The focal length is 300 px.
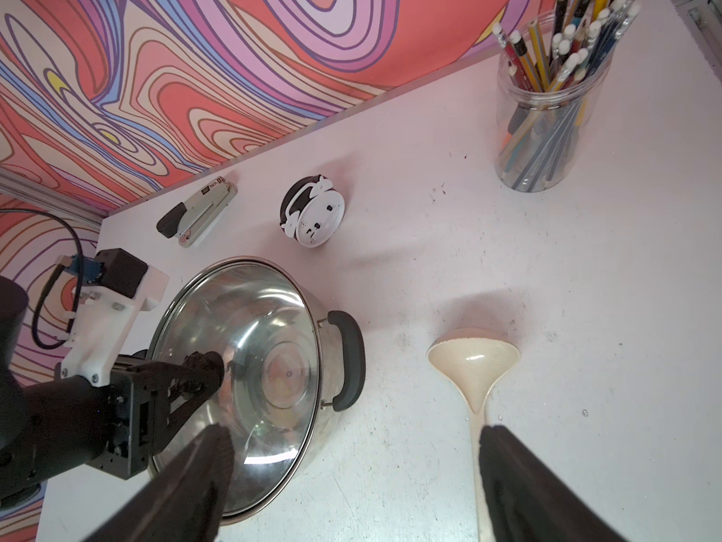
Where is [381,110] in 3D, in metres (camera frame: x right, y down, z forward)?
(0.033, -0.247, 0.502)

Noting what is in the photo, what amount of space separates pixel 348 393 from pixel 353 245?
0.222 m

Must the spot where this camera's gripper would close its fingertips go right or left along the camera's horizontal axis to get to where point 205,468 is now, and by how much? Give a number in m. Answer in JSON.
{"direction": "left", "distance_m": 0.041}

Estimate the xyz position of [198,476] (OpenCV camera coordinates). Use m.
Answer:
(-0.041, 0.048, 0.076)

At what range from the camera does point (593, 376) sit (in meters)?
0.307

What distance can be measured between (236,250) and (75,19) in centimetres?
35.6

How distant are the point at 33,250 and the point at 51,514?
0.490 m

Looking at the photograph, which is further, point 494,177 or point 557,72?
point 494,177

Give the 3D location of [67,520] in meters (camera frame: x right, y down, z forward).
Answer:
(-0.517, 0.409, 0.532)

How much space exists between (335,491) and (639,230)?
0.444 meters

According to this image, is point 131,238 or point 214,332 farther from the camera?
point 131,238

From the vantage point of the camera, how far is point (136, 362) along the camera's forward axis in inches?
9.77

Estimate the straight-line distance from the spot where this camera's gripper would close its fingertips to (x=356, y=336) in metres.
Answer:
0.194

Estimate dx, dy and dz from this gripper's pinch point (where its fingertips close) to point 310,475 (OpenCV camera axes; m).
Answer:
(-0.065, 0.194, 0.295)

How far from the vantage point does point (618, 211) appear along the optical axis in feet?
1.104

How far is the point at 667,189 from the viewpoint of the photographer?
1.065 ft

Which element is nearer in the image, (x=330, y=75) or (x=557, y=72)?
(x=557, y=72)

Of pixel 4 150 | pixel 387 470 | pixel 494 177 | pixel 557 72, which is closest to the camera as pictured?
pixel 557 72

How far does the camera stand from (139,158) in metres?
0.632

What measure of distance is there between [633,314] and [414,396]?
24.2 cm

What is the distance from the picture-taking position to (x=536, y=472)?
0.071 metres

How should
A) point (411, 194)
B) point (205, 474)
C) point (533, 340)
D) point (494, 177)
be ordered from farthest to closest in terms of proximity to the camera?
point (411, 194)
point (494, 177)
point (533, 340)
point (205, 474)

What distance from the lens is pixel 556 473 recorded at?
29.8 cm

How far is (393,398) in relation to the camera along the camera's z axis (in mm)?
376

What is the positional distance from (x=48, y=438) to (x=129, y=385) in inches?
1.86

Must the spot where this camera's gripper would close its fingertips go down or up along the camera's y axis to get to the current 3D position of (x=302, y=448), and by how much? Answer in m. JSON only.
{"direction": "down", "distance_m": 0.105}

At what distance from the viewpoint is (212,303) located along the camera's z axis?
0.429m
